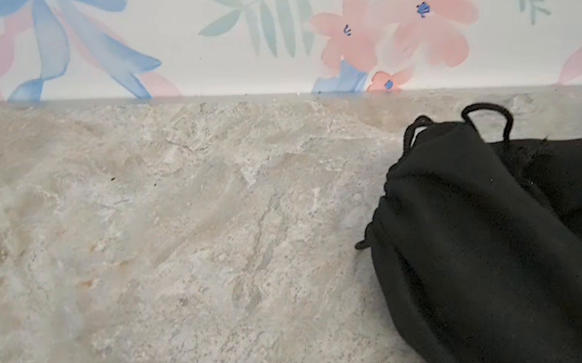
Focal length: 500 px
The spot at x=252, y=208 appears at a camera distance of 35.4cm.
Seen from the camera, the spot at x=246, y=96 lies at a depth of 46.7cm.
Compared with the spot at x=259, y=270, the spot at x=221, y=16 is farther from the lens by 14.6cm.
Looking at the spot at x=381, y=142 and the spot at x=551, y=205, the camera sits closer to the spot at x=551, y=205.
From the lens, the spot at x=388, y=118 is about 43.6cm away.
The Euclidean distance from the spot at x=221, y=16 to the spot at x=388, y=118 measures 17.4cm.
